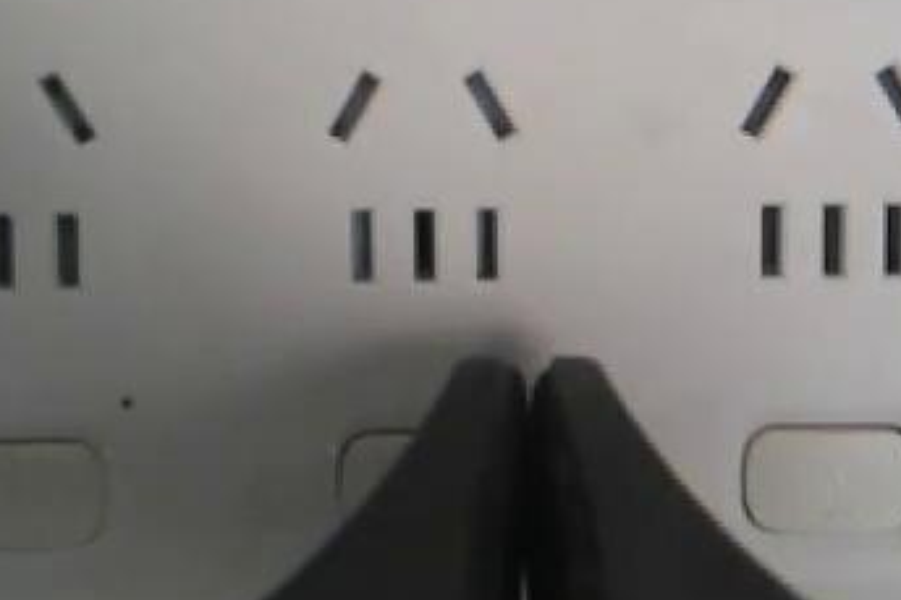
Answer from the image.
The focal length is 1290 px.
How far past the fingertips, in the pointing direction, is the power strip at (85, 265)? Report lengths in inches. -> That'd be 1 inch.
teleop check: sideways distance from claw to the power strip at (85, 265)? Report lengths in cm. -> Probably 5 centimeters to the left.
